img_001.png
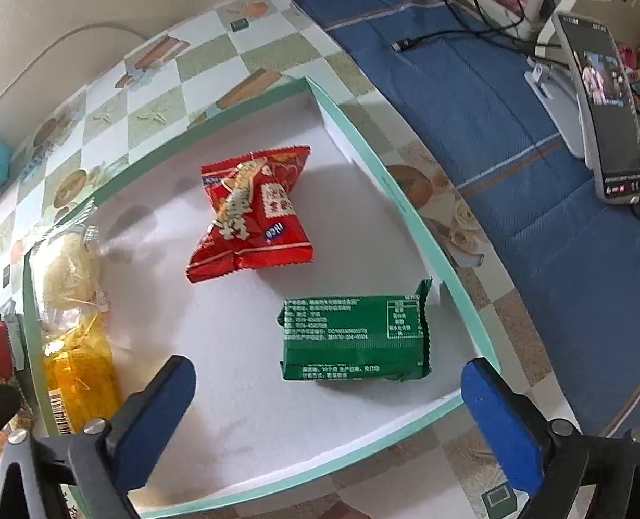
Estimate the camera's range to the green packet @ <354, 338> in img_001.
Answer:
Estimated at 15.0 cm.
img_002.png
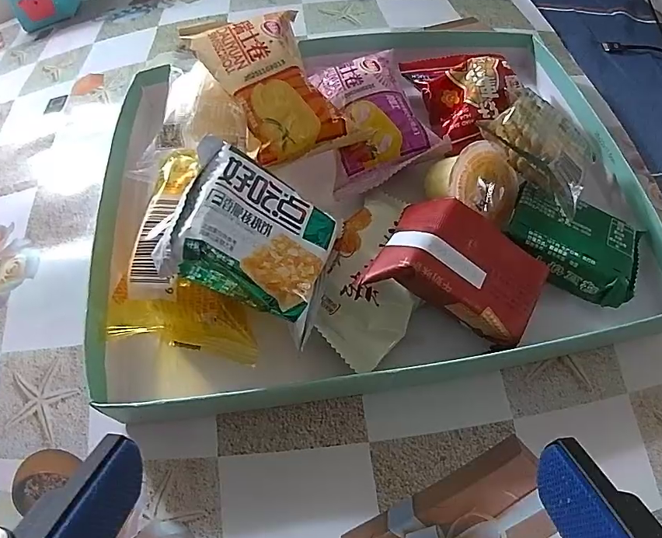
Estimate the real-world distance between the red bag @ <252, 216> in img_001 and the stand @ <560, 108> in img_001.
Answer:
It comes to 28.5 cm.
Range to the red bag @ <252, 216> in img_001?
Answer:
Looks like 16.3 cm.
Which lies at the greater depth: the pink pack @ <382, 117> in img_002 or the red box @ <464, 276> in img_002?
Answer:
The pink pack, it's more distant.
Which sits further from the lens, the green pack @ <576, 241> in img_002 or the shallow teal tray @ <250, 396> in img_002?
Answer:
The green pack is the more distant one.
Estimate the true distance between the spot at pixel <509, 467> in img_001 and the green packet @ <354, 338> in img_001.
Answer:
Roughly 9.6 cm in a straight line.
